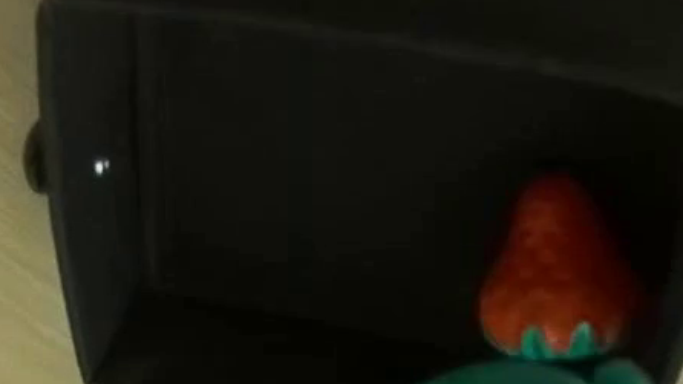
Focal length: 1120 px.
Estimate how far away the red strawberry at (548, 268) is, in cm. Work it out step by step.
Actual span ≈ 4.2 cm
Edges: (499, 248), (636, 305)
Span in the image = √((636 − 499)² + (305 − 248)²) = 148 px
Distance from the camera = focal length × actual span ÷ span in the image = 1120 × 4.2 ÷ 148 = 31.8 cm
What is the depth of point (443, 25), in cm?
24.9
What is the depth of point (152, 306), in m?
0.382
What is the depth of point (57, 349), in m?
0.446
